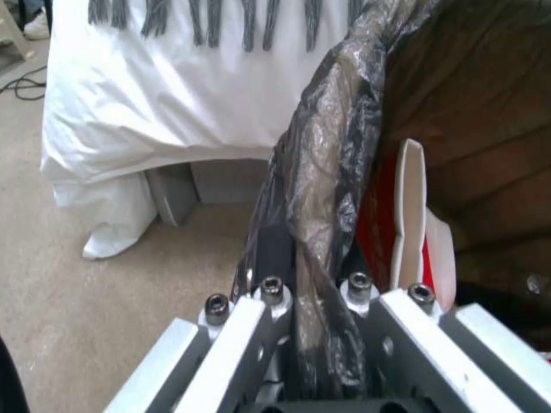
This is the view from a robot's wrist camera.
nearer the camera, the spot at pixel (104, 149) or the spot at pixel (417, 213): the spot at pixel (417, 213)
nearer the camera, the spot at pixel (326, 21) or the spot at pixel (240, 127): the spot at pixel (326, 21)
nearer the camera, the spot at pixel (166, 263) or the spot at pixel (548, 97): the spot at pixel (548, 97)
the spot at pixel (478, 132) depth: 194mm
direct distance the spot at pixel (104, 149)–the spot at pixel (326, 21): 429mm
